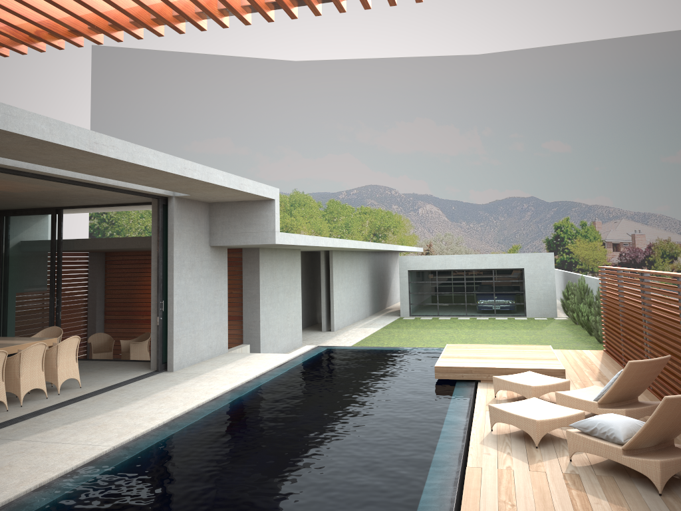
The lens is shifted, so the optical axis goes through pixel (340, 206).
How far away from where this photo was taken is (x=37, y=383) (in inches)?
341

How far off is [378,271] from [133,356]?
57.0 ft

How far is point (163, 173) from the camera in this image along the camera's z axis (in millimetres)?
8366

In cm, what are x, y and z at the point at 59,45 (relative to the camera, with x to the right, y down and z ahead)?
(-139, -79, 290)

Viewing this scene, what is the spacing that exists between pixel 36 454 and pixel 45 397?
9.37 ft

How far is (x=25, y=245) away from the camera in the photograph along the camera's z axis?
507 inches

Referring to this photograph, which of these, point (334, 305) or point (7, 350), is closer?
point (7, 350)

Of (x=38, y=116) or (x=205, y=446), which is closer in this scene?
(x=38, y=116)

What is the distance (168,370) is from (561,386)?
687 cm

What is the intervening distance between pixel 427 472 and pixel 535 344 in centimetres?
1297

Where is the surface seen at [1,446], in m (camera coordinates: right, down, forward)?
(-3.80, 2.69, 6.58)

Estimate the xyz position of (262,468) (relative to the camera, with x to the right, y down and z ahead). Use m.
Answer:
(-0.76, 2.56, 5.74)

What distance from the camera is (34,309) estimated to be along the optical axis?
1268 centimetres

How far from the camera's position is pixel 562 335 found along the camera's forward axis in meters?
19.4

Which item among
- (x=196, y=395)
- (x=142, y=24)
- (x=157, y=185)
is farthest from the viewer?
(x=157, y=185)

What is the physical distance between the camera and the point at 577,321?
816 inches

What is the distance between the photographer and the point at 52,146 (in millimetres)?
6240

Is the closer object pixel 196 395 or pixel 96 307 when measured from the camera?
pixel 196 395

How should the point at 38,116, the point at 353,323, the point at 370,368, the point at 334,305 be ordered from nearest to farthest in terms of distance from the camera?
the point at 38,116 < the point at 370,368 < the point at 334,305 < the point at 353,323

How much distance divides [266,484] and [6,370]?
5.17m

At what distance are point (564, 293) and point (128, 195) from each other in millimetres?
19176

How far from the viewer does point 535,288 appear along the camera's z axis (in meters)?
25.6

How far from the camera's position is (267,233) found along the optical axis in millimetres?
12144
